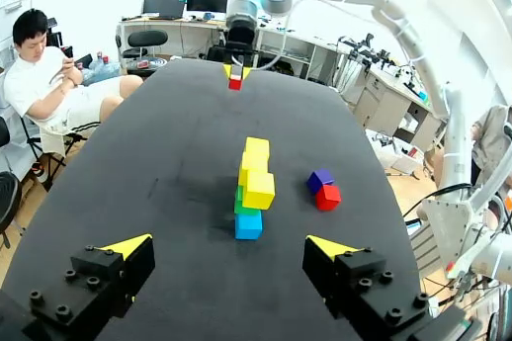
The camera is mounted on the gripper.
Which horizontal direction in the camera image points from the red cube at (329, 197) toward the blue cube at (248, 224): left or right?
Left.
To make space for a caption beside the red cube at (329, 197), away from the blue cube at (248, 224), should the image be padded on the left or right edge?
Right.
